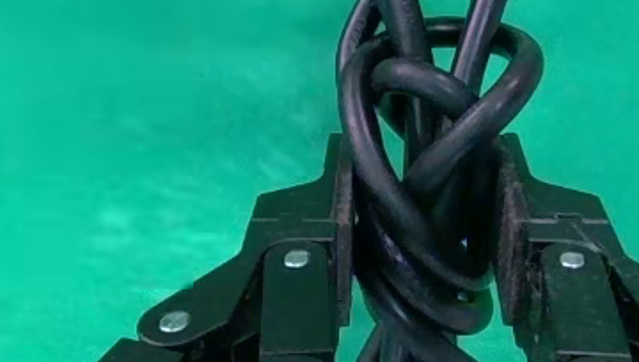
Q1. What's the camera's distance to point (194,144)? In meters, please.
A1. 0.254 meters.

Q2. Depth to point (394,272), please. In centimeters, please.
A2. 14.7 centimeters.

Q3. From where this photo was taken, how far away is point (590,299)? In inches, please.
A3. 4.3 inches.

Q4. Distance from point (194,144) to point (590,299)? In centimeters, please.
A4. 16.6 centimeters.

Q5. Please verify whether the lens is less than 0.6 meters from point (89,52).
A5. Yes.

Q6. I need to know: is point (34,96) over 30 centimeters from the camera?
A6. No.

